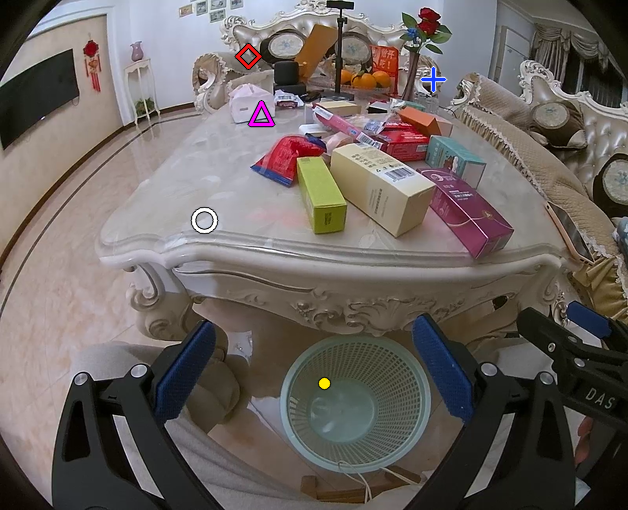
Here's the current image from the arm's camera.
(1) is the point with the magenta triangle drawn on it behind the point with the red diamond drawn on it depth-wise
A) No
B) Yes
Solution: A) No
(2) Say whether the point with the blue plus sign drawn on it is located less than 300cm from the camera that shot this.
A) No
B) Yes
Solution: B) Yes
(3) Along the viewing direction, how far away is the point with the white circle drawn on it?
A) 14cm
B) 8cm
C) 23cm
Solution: C) 23cm
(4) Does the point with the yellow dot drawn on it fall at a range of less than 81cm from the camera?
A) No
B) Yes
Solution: B) Yes
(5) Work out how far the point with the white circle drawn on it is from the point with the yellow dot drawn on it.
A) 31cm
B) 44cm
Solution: B) 44cm
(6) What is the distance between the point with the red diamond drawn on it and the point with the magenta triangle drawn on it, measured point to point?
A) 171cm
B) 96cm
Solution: A) 171cm
